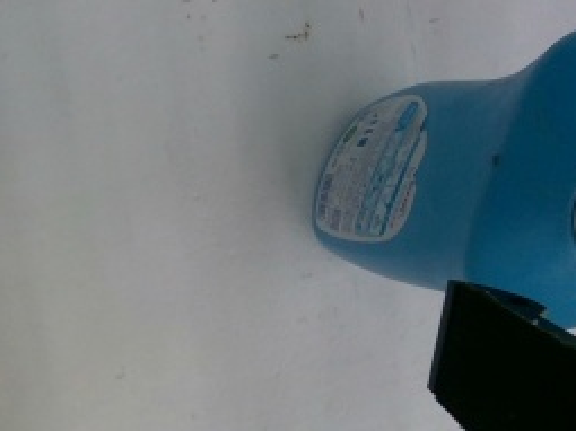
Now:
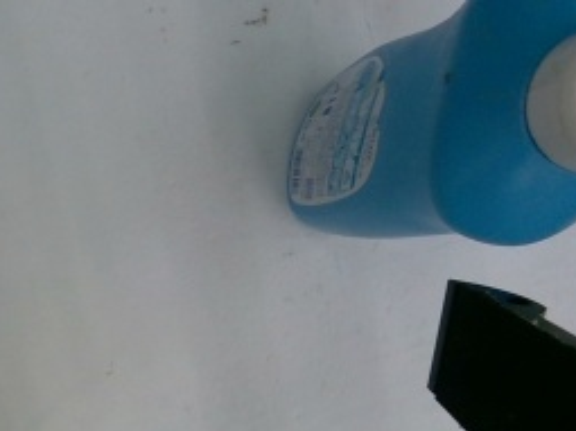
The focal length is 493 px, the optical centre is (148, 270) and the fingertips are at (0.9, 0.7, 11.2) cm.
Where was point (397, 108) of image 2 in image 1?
[438, 169]
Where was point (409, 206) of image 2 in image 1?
[440, 271]
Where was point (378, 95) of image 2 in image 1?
[418, 146]
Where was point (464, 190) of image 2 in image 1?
[497, 271]
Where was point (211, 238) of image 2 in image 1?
[231, 253]
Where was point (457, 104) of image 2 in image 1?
[503, 190]
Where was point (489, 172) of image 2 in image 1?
[526, 263]
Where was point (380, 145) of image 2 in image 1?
[415, 201]
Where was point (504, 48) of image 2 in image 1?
[560, 144]
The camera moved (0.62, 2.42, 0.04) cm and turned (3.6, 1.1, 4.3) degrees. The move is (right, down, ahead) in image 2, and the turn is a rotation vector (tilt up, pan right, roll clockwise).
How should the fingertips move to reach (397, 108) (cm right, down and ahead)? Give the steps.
Match in image 1: (438, 169)
Lens distortion: small
Corrected for the turn = (438, 169) rotated by (-3.6, -1.1, -4.3) degrees = (415, 181)
Disparity in y = 181 - 108 = 73 px
Pixels from centre = 181 - 270 = -89 px
Depth = (focal length * move down - pixels from centre * move ahead) / disparity = (493 * 2.42 - (-89) * 0.04) / 73 = (1193.06 - (-3.56)) / 73 = 1196.62 / 73 = 16.4 cm
Right of the camera = (x - centre x) * depth / focal length = (397 - 148) * 16.4 / 493 = 8.3 cm
Down from the camera = (y - centre y) * depth / focal length = (108 - 270) * 16.4 / 493 = -5.4 cm
Offset = (right, down, depth) - fingertips = (8.3, -5.4, 16.4) - (0.9, 0.7, 11.2) = (7.4, -6.1, 5.2) cm
Would closing now pinch that exact spot? no
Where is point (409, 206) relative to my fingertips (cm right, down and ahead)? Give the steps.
Match in image 1: (440, 271)
Lens distortion: small
Corrected for the turn = (440, 271) rotated by (-3.6, -1.1, -4.3) degrees = (428, 280)
Disparity in y = 280 - 206 = 74 px
Pixels from centre = 280 - 270 = 10 px
Depth = (focal length * move down - pixels from centre * move ahead) / disparity = (493 * 2.42 - 10 * 0.04) / 74 = (1193.06 - 0.4) / 74 = 1192.66 / 74 = 16.1 cm
Right of the camera = (x - centre x) * depth / focal length = (409 - 148) * 16.1 / 493 = 8.5 cm
Down from the camera = (y - centre y) * depth / focal length = (206 - 270) * 16.1 / 493 = -2.1 cm
Offset = (right, down, depth) - fingertips = (8.5, -2.1, 16.1) - (0.9, 0.7, 11.2) = (7.6, -2.8, 4.9) cm
Would closing now pinch that exact spot? no
